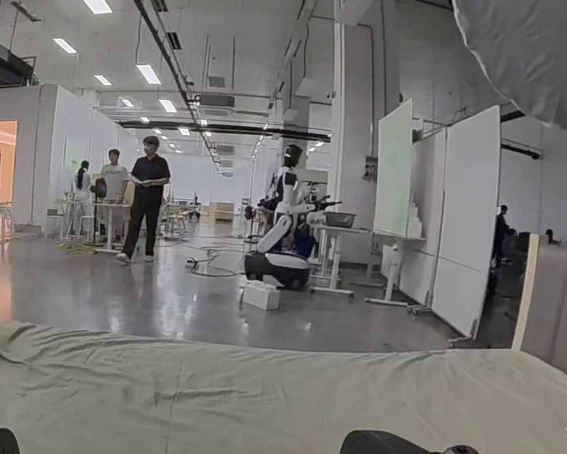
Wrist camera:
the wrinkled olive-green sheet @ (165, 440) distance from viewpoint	51 centimeters
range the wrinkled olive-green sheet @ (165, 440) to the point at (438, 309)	341 centimeters
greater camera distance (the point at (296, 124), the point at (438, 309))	the point at (296, 124)
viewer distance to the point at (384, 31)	611 centimeters
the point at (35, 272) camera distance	354 centimeters
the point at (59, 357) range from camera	71 centimeters
